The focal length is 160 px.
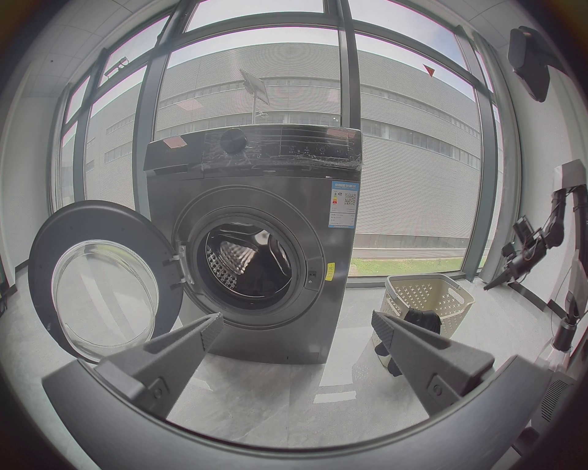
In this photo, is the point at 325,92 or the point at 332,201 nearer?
the point at 332,201

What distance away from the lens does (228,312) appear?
47.6 centimetres

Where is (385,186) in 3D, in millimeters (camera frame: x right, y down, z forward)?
(606, -319, 935)

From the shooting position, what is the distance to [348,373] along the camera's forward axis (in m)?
0.51

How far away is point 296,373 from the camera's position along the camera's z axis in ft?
1.73

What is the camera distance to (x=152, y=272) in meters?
0.33

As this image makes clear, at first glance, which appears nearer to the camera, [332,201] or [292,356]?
[332,201]

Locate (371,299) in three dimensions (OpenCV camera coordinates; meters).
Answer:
(0.536, 0.452, 0.987)

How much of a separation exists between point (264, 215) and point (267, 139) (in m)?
0.18

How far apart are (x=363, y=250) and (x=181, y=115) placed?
5.512 feet

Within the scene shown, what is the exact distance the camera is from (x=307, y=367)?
1.807ft

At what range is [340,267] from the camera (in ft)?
1.35

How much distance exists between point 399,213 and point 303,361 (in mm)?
1069

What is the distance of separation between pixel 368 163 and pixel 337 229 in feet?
2.49

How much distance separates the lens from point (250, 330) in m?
0.49

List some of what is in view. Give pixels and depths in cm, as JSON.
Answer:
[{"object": "drum", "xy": [263, 276], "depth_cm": 56.2}]

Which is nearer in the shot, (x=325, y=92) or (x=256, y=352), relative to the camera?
(x=256, y=352)

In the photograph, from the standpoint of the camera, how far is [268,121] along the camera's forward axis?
2.813 feet
